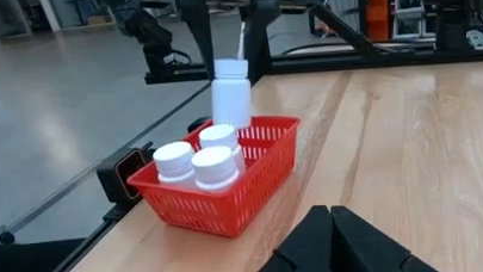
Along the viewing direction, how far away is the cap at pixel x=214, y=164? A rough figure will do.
About 33 centimeters

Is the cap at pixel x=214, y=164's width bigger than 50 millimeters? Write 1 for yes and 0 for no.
0

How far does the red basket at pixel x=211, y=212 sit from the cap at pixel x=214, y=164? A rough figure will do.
About 4 centimeters

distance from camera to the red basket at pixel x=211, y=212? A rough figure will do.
About 33 centimeters

